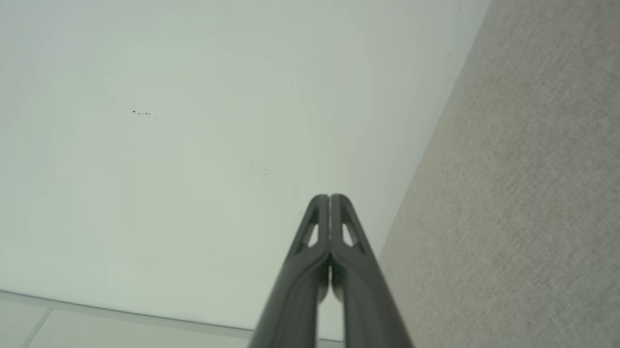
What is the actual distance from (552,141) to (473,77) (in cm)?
14.6

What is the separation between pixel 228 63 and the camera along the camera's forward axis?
0.585 meters

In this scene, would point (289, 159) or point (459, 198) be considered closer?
point (459, 198)

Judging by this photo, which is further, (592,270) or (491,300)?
(491,300)

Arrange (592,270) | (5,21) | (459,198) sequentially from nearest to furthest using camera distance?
1. (592,270)
2. (459,198)
3. (5,21)

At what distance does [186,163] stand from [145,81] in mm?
163

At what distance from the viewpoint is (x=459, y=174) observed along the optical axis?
0.306 metres

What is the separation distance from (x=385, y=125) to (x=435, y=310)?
38.9cm

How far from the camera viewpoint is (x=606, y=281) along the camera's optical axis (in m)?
0.143

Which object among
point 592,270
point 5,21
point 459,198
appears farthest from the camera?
point 5,21

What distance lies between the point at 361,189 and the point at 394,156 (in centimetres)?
10.3

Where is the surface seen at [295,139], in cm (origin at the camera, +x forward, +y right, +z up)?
(65.1, -2.8, 6.7)

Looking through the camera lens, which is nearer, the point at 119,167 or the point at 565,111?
the point at 565,111

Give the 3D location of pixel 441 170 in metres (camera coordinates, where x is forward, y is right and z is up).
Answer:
(0.354, 0.145, 0.004)

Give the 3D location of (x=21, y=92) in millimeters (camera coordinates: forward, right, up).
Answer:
(600, -514, 145)

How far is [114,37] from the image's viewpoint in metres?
0.553

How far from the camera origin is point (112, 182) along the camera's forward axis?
683 millimetres

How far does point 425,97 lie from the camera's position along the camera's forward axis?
0.583 m

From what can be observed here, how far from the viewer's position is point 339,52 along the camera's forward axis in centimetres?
55.8

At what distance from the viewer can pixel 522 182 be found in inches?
8.35

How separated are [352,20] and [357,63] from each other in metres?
0.067

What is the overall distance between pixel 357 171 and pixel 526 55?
0.457m

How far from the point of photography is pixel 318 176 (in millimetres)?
691
